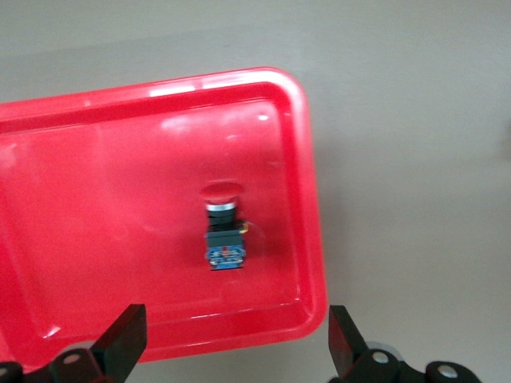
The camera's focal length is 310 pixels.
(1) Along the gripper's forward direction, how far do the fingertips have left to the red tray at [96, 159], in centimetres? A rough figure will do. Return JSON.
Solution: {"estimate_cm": 14}
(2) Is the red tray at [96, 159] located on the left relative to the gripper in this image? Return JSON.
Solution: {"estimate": true}
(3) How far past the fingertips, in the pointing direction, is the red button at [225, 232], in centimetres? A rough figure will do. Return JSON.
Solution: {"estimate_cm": 12}
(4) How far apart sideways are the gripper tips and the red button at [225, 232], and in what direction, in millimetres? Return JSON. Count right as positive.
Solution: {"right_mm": -19}
